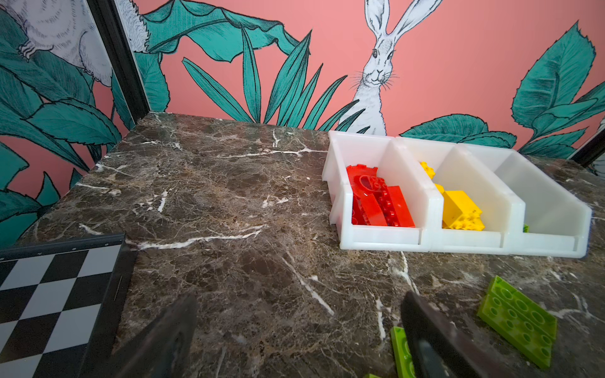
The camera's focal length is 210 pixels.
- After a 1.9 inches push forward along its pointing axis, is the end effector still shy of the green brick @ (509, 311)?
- Yes.
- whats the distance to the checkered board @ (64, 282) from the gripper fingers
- 9 inches.
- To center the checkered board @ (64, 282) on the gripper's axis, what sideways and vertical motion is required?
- 8 inches to the left; 3 inches down.
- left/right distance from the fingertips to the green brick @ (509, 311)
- 10 inches to the right.
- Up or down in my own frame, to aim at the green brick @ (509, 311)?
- Down.
